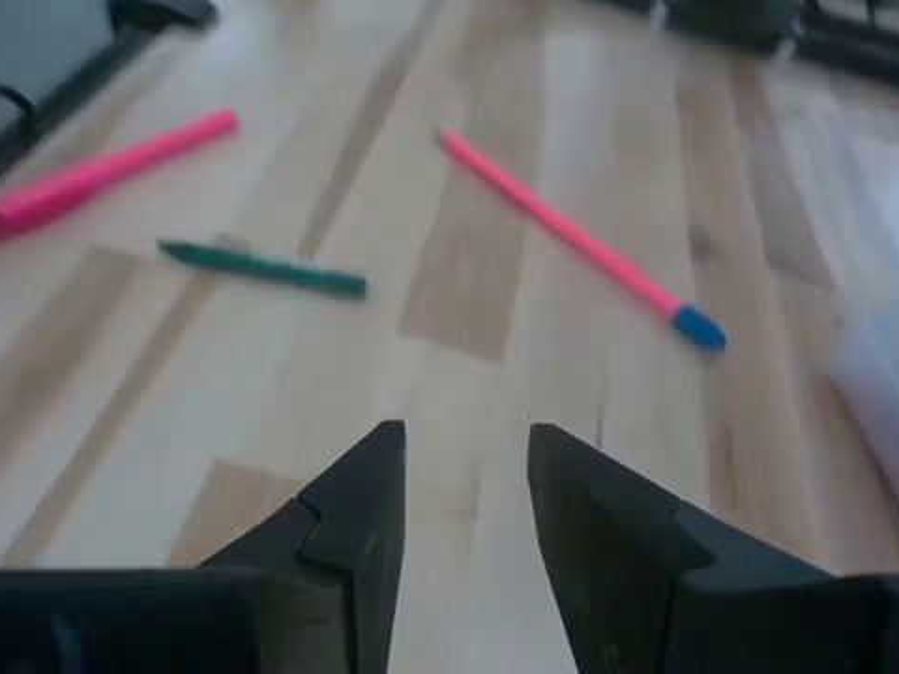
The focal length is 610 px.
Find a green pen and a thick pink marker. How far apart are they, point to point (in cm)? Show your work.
Green pen: at (265, 268), depth ≈ 25.6 cm
Thick pink marker: at (92, 173), depth ≈ 26.7 cm
Offset across the image ≈ 9.1 cm
Depth offset = 26.7 - 25.6 = 1.1 cm
Total distance = sqrt(offset across the image^2 + depth offset^2) = sqrt(9.1^2 + 1.1^2) = 9.2 cm
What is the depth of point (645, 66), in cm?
44.5
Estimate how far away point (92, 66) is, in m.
0.33
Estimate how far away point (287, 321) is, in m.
0.25
